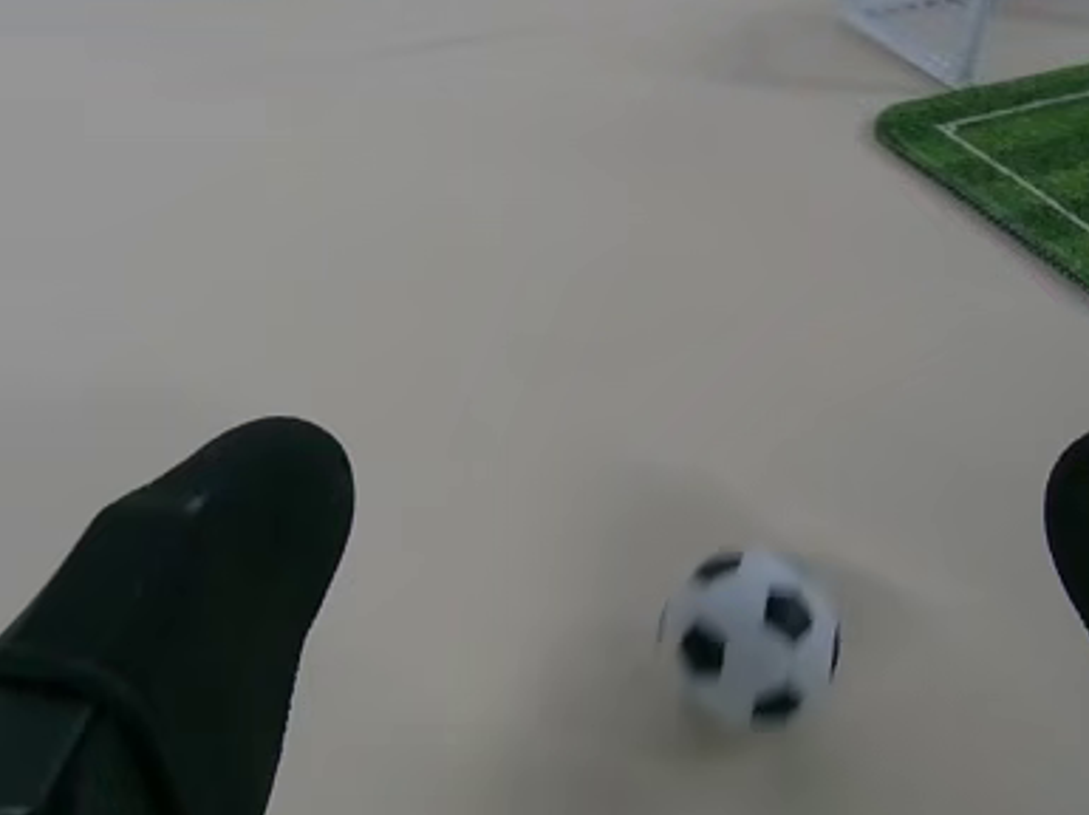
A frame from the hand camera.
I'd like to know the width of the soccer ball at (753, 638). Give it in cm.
2.3 cm
